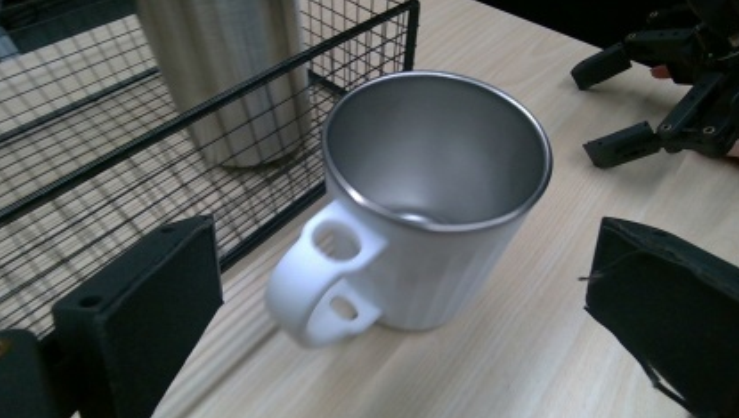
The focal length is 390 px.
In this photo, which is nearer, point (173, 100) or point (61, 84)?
point (173, 100)

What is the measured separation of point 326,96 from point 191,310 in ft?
0.88

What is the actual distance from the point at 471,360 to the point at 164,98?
306 mm

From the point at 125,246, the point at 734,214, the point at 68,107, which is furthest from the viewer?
the point at 68,107

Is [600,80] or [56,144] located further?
[600,80]

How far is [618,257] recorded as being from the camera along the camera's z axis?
0.08 m

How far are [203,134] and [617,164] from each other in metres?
0.28

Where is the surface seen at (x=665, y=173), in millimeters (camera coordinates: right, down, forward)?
(214, -26, 278)

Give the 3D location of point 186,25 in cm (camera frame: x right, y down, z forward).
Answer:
(-9.1, -9.1, 19.0)

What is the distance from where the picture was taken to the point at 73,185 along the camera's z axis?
0.14 m

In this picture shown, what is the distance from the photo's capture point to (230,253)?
0.22m

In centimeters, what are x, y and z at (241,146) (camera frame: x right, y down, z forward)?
(-8.1, -4.0, 24.5)

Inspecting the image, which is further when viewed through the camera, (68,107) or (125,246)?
(68,107)

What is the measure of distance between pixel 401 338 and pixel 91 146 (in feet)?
0.86

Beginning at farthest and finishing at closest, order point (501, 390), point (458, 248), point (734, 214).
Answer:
point (734, 214) > point (501, 390) > point (458, 248)

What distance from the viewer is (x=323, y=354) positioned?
7.70 inches

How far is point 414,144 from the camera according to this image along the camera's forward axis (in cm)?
20.0

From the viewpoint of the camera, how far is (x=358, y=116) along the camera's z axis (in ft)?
0.57

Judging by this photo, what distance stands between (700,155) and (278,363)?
33.1 cm

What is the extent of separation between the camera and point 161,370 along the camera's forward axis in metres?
0.07

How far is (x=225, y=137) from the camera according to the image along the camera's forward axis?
231mm

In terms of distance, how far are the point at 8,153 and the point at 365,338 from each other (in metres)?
0.29

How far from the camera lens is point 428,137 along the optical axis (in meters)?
0.20
